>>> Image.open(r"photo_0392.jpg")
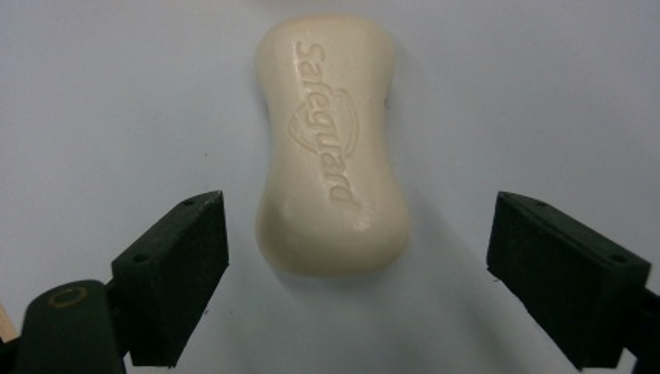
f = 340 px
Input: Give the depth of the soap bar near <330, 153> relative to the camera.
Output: ~104 millimetres
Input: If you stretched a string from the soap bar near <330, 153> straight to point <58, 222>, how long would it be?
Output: ~111 millimetres
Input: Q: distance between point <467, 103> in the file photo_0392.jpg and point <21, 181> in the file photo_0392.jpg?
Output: ~180 millimetres
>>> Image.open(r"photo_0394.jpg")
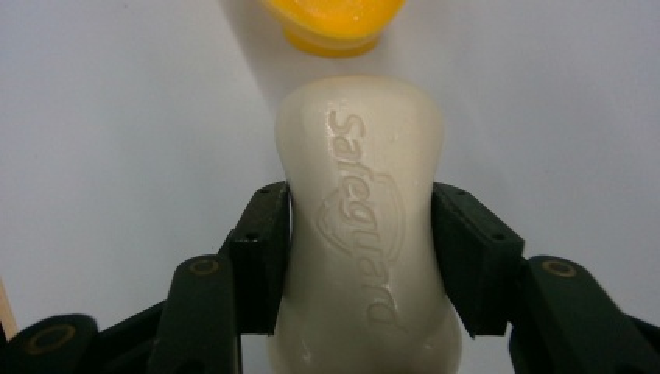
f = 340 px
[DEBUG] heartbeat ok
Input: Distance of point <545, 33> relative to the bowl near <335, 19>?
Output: ~129 millimetres
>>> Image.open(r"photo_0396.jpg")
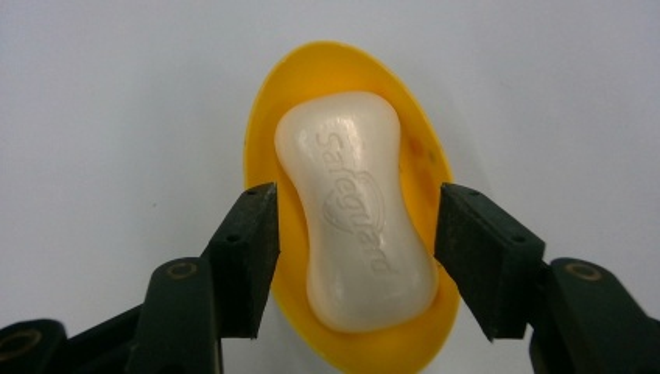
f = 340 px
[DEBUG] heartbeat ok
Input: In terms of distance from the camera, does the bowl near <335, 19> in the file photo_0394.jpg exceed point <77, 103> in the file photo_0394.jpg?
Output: no
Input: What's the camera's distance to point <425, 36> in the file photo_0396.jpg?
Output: ~189 millimetres
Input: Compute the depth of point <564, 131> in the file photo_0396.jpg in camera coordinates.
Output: ~181 millimetres
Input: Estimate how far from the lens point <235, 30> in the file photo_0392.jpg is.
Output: ~143 millimetres
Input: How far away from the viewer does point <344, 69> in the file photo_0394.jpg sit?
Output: ~173 millimetres
